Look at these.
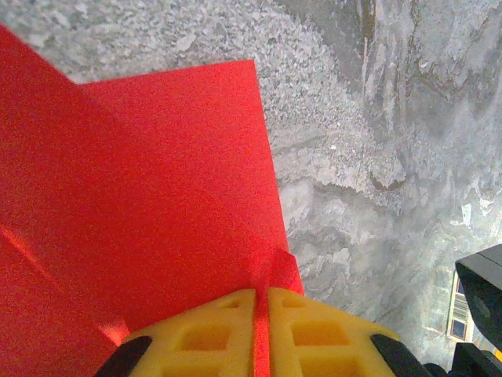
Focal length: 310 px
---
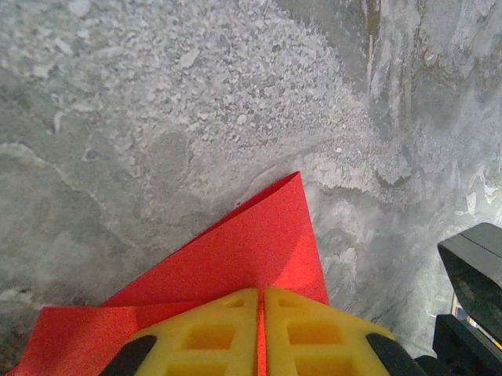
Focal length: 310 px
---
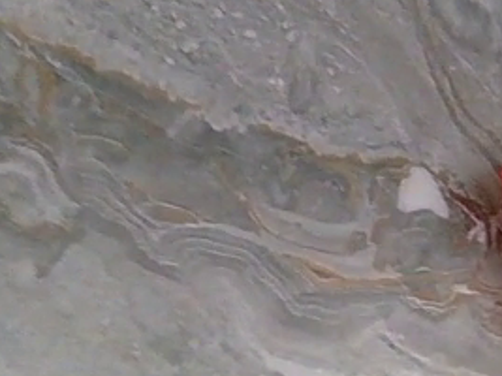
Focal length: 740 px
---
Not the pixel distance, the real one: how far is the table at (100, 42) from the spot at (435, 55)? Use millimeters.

128 mm

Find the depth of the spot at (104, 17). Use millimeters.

229 mm

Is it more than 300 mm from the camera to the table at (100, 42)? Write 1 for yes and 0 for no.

0

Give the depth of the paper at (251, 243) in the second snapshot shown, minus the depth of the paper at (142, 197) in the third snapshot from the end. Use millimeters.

20 mm

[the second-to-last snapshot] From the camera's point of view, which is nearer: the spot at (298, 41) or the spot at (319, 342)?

the spot at (319, 342)

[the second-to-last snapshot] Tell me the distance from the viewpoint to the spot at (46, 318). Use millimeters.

57 mm

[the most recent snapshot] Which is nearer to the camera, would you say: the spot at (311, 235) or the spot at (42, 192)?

the spot at (42, 192)

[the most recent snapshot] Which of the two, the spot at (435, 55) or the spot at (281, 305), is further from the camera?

the spot at (435, 55)

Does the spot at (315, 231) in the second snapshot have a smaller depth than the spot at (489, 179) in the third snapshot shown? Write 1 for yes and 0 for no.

1

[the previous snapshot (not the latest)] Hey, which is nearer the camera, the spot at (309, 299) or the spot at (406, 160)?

the spot at (309, 299)

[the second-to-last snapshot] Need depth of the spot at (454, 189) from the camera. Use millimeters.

223 mm

